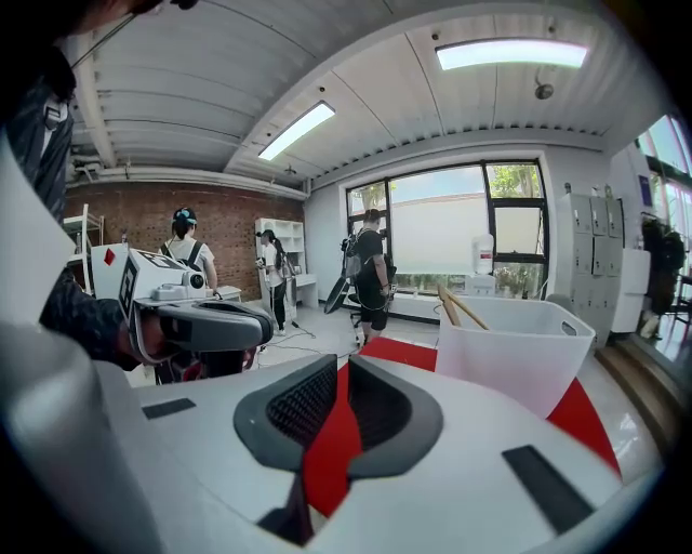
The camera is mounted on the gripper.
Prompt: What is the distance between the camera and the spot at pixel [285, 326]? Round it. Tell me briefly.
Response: 282 centimetres or so.

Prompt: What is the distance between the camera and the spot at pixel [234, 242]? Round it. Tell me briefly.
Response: 281 centimetres or so.

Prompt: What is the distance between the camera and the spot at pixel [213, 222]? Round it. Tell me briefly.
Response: 247 centimetres or so.

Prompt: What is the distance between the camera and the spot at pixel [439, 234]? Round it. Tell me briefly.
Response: 266 centimetres or so.

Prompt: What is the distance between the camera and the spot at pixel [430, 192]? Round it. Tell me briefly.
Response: 261 centimetres or so.

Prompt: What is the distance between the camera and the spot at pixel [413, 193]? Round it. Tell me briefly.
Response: 280 centimetres or so.

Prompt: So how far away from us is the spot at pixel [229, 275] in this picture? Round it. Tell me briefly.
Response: Close to 277 centimetres.

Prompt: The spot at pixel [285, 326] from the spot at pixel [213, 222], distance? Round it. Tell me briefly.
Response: Estimated: 236 centimetres.

